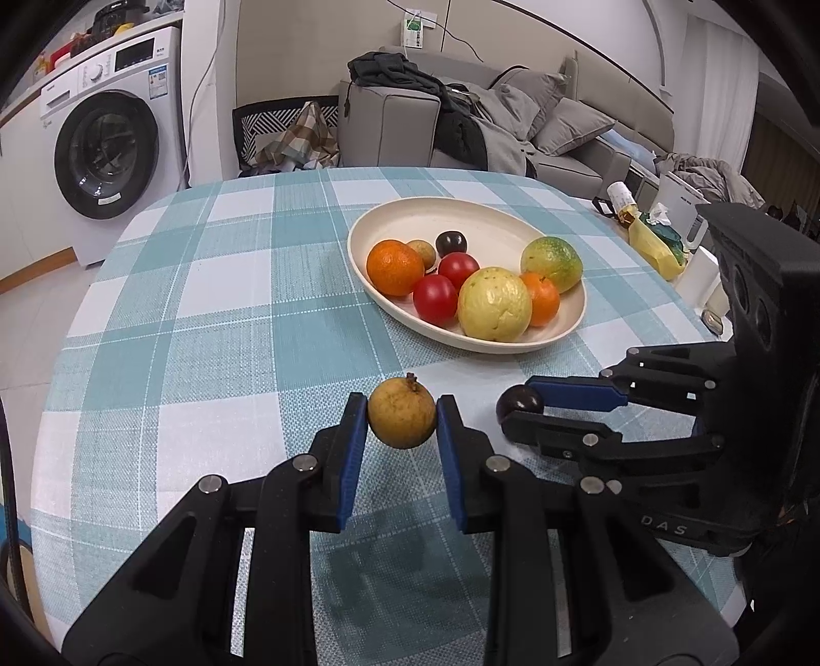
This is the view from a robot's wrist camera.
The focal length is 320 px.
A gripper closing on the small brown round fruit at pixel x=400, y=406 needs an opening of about 0.025m.
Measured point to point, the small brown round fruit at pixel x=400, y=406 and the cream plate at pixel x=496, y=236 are 0.242m apart.
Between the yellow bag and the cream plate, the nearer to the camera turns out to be the cream plate.
